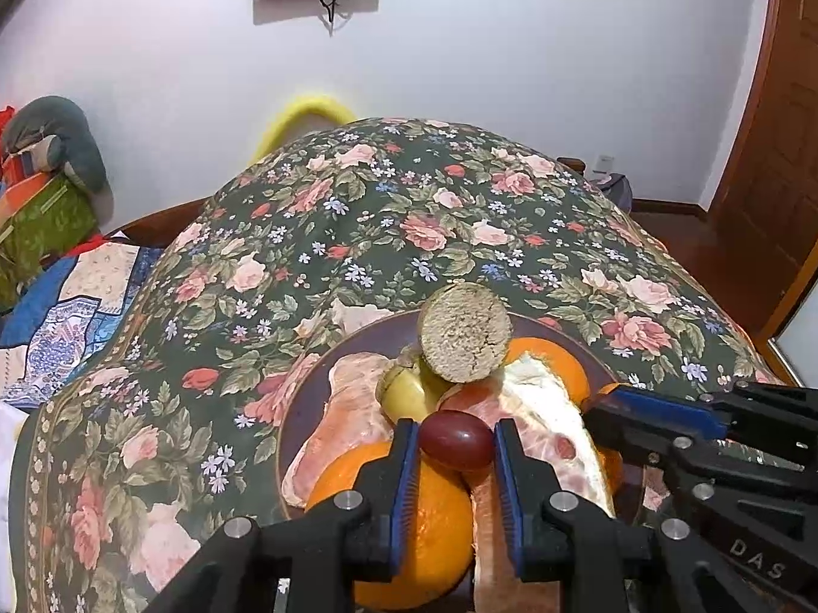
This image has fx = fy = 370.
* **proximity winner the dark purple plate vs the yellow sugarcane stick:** The yellow sugarcane stick
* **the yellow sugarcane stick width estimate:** 1.3in
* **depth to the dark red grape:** 4.5in
